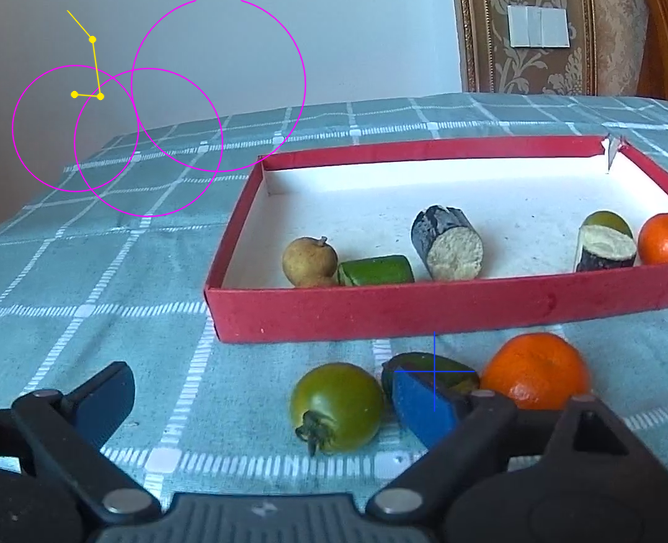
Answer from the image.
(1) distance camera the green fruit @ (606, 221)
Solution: 23.8 cm
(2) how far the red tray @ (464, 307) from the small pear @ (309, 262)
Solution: 8.5 cm
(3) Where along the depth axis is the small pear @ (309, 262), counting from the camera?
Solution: 24.5 cm
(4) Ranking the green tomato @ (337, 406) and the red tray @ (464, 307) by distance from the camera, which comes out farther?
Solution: The red tray
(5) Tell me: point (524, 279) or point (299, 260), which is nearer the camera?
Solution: Point (524, 279)
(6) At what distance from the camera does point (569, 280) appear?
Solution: 19.8 cm
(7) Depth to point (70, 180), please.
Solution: 51.0 cm
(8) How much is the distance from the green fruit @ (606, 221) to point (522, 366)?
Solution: 13.9 cm
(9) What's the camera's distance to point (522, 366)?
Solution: 15.5 cm
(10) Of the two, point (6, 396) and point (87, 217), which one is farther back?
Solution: Point (87, 217)
